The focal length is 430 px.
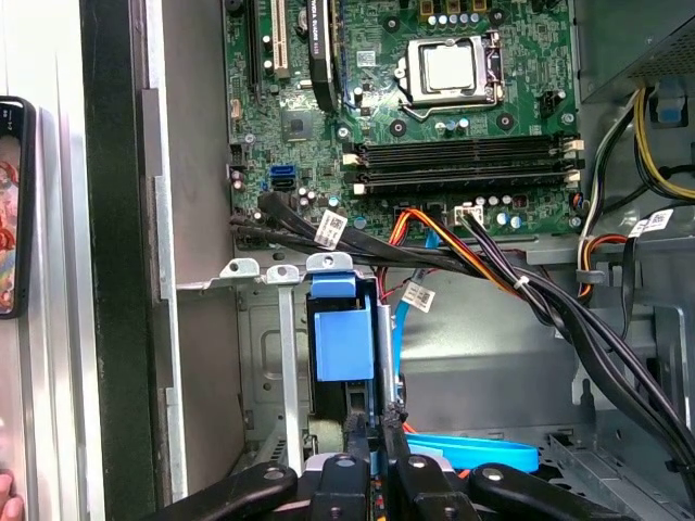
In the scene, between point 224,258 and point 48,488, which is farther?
point 48,488

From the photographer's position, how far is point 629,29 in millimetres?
251

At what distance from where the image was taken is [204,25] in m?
0.272

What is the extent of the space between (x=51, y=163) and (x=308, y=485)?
33.6 cm

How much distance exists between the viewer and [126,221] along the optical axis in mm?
147

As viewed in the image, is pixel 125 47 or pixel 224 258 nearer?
pixel 125 47

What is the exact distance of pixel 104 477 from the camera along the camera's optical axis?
0.480 feet

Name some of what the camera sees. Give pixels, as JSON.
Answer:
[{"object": "blue ribbon cable", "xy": [479, 450]}]

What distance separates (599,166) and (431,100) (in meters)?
0.125

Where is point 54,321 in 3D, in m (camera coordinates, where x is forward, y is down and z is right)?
(0.327, 0.043, -0.225)

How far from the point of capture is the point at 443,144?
29.5cm

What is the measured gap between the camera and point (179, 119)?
223 millimetres

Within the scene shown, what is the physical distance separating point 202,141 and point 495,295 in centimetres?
22.6

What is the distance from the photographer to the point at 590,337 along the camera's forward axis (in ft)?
0.690

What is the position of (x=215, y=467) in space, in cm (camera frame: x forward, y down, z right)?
(23.5, 11.1, -7.3)

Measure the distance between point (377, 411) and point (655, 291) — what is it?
0.170 m

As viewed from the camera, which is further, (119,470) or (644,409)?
(644,409)

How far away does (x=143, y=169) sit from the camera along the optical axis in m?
0.150
